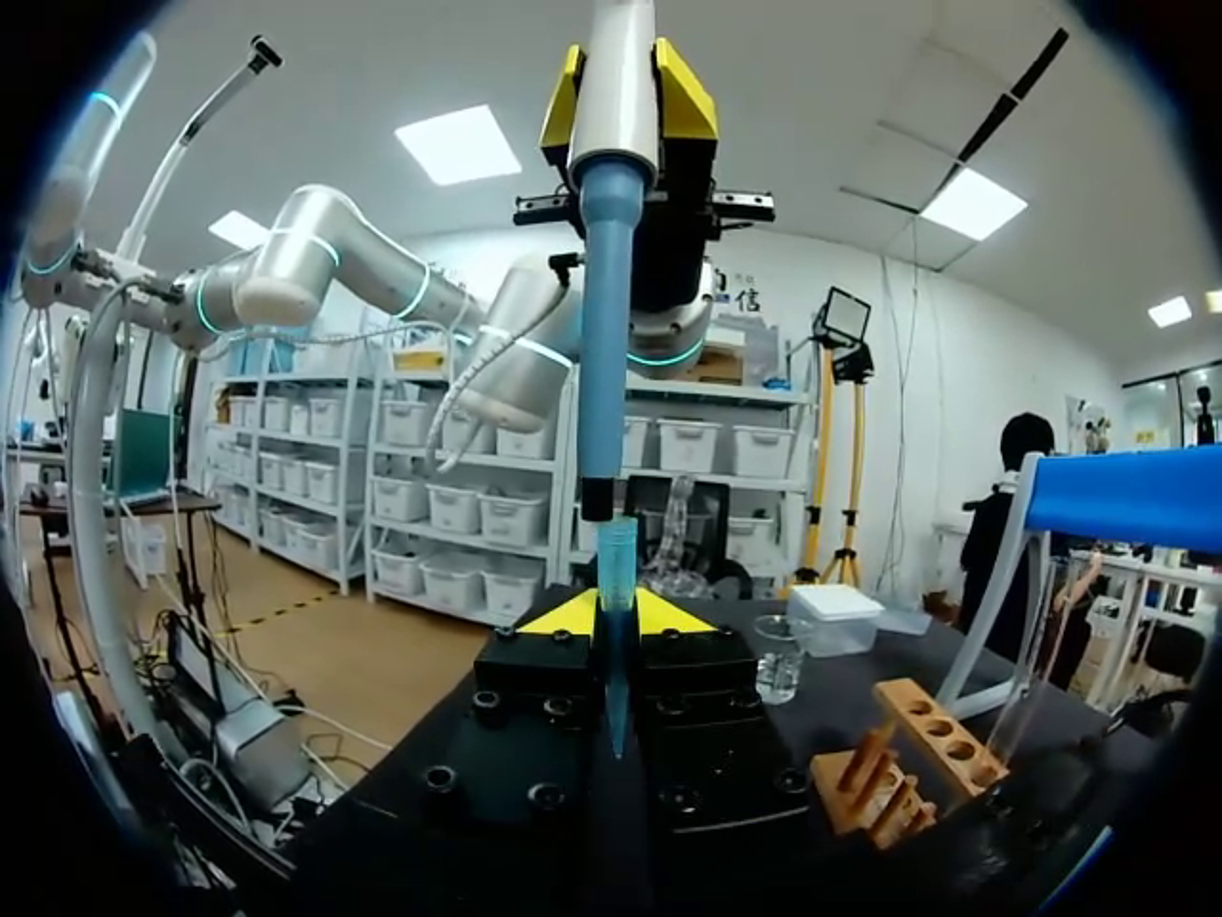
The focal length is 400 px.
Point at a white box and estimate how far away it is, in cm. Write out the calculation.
Location: (690, 440)
Edges: (662, 445), (715, 448)
Apparent size = sqrt((715 - 662)**2 + (448 - 445)**2) = 53 px
True size ~ 24.6 cm
Distance from the camera = focal length * true size / apparent size = 400 * 24.6 / 53 = 185.7 cm
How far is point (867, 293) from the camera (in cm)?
223.3
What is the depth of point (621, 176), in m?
0.087
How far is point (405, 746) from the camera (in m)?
0.213
